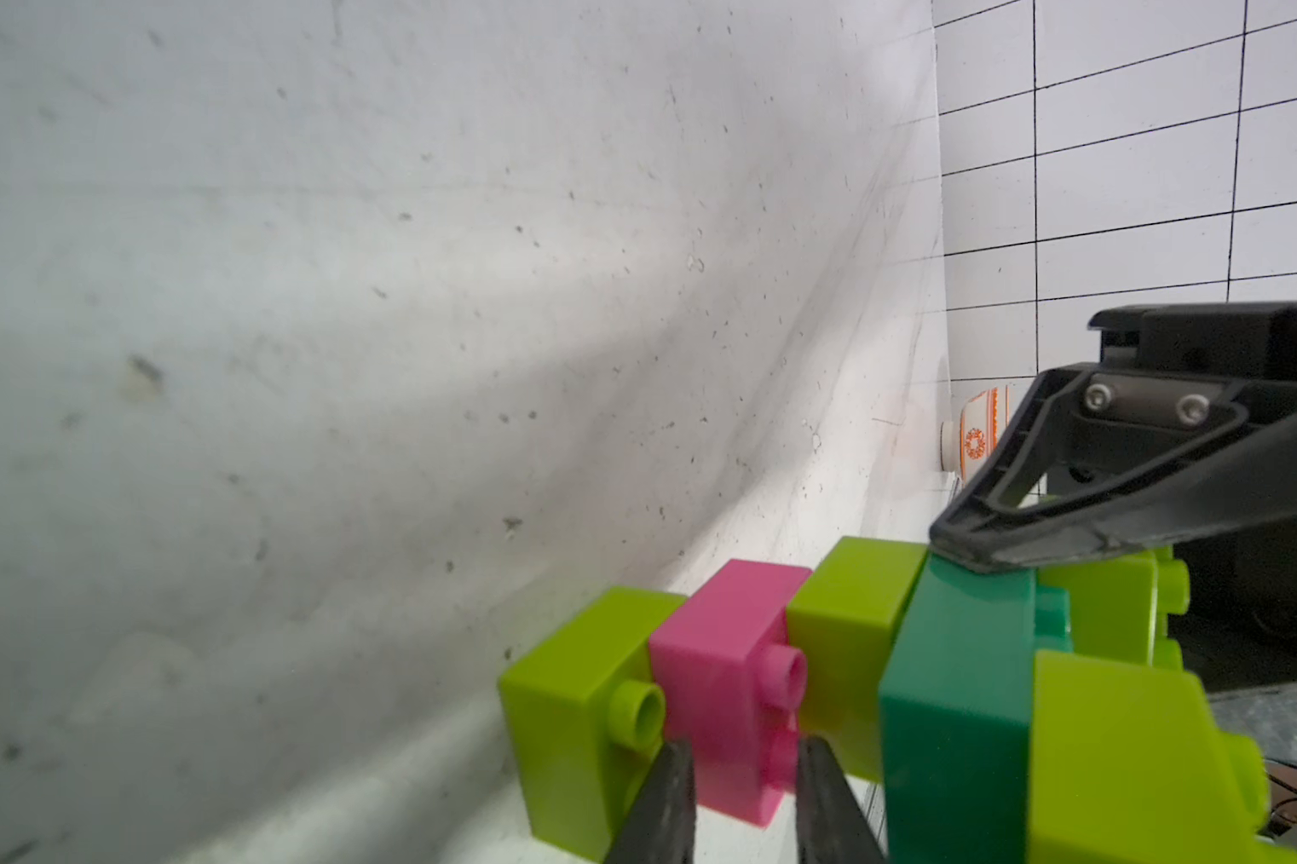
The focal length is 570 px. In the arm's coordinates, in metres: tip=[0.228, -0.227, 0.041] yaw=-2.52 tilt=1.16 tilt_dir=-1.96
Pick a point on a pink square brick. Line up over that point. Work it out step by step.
Pink square brick: at (723, 669)
Spot straight below the gripper: (710, 761)
Offset right in the picture: about -0.005 m (as if seen from straight overhead; perspective puts the point's pixel right of the landing spot)
Offset up in the picture: about 0.017 m
Picture right, in the arm's axes = (cos(yaw), sin(yaw)) = (cos(-2.52), sin(-2.52)) = (-0.813, -0.582)
Picture up, in the arm's axes = (-sin(yaw), cos(yaw)) = (0.582, -0.813)
Move = offset right * picture right + offset up * picture up = -0.005 * (-0.813, -0.582) + 0.017 * (0.582, -0.813) = (0.014, -0.011) m
New position = tip + move = (0.228, -0.227) + (0.014, -0.011) = (0.242, -0.238) m
Length of the move = sqrt(0.014^2 + (-0.011)^2) = 0.018 m
Lined up already (within 0.02 m)? 0.018 < 0.02, so yes
